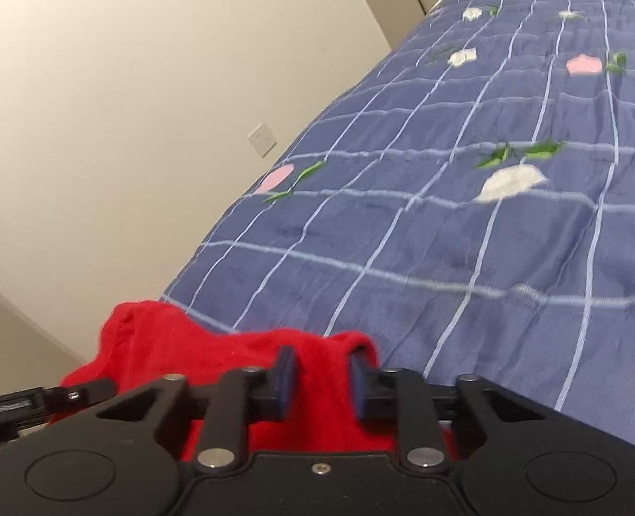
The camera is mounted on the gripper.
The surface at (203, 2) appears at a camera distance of 35.9in.
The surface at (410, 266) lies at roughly 7.6in from the camera.
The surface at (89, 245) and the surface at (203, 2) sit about 33.4in from each other.
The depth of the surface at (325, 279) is 8.5in.
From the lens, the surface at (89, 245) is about 33.9in away.
